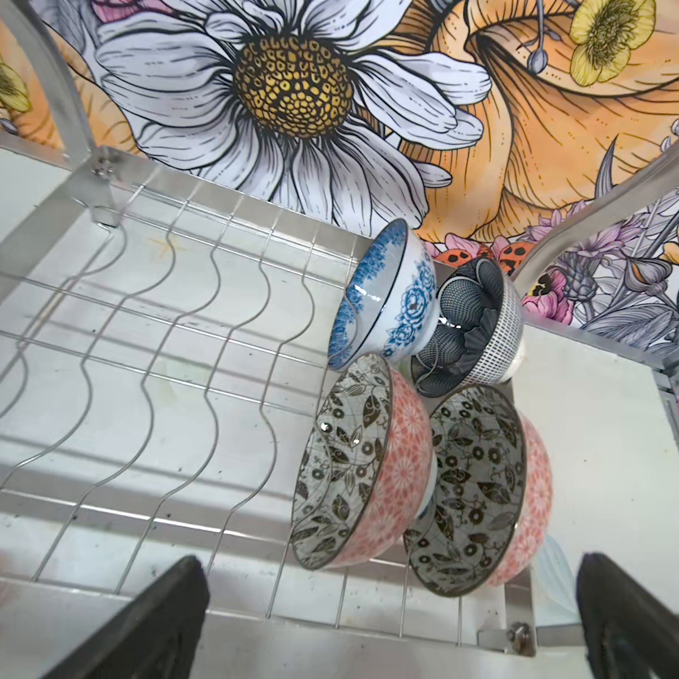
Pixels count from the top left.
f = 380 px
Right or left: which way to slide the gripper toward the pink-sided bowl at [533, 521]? right
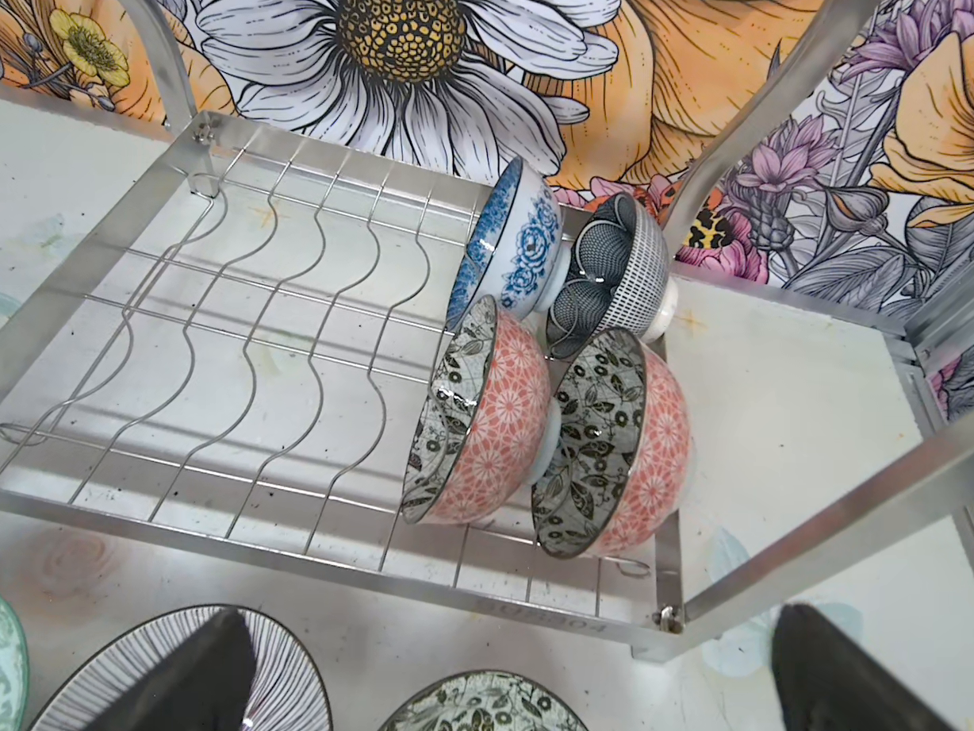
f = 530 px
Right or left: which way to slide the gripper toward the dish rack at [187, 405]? left
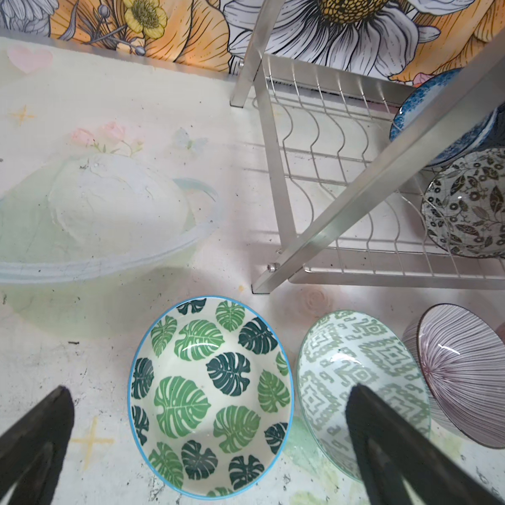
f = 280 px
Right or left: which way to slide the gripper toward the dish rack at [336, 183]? right
